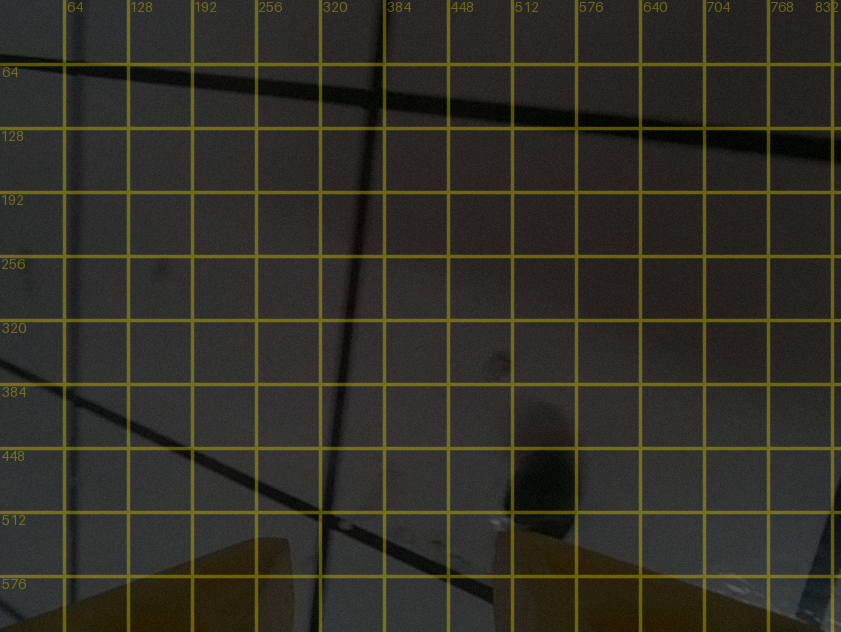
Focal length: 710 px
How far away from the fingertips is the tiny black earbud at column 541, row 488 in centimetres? 5.1 centimetres
